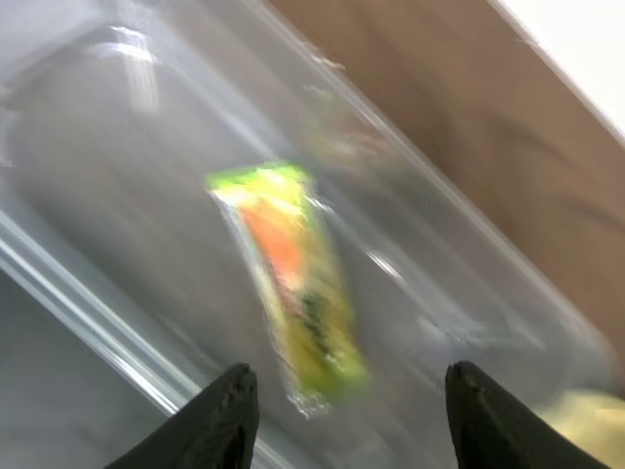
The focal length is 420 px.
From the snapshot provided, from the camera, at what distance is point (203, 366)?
0.236 metres

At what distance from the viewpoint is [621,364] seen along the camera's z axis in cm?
29.9

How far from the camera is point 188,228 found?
250 millimetres

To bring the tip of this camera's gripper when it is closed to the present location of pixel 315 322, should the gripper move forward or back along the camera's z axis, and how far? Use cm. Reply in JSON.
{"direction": "forward", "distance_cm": 15.4}

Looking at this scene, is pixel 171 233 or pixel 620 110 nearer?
pixel 171 233

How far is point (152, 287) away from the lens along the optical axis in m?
0.240

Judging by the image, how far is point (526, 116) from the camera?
13.00 inches

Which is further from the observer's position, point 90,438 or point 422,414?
point 422,414

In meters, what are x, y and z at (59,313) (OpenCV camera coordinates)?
(-0.130, 0.041, 0.229)

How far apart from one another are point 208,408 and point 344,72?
0.904 feet

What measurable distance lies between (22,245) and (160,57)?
13.2 cm

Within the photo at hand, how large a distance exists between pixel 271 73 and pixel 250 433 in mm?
240

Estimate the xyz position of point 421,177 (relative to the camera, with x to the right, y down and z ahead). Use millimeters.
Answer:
(78, -41, 298)

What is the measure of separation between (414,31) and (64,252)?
0.933ft

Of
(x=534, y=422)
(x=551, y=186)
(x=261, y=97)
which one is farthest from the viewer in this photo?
(x=551, y=186)

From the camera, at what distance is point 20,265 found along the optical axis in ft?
0.755

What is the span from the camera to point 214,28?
0.891ft

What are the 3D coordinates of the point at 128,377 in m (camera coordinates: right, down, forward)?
(-0.096, 0.075, 0.229)

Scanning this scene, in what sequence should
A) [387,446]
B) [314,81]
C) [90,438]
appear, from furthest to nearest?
[314,81] → [387,446] → [90,438]

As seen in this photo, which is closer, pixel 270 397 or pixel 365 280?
pixel 270 397

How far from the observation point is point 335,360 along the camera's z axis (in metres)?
0.249

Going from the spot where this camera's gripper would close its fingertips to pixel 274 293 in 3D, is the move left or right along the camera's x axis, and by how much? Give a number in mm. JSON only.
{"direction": "left", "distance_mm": 29}

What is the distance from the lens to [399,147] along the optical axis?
0.981 feet

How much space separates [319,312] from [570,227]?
0.217 m

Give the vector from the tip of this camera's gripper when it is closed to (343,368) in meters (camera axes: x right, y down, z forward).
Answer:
(0.011, 0.045, 0.155)

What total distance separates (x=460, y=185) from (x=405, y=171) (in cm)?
4.4

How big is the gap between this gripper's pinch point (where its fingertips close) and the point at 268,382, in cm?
15.7
